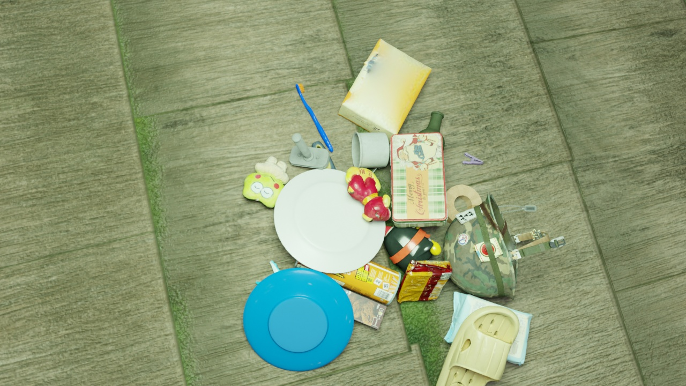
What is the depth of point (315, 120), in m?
1.130
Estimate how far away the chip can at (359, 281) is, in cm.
104.4
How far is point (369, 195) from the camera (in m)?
1.007
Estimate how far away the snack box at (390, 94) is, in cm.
114.3
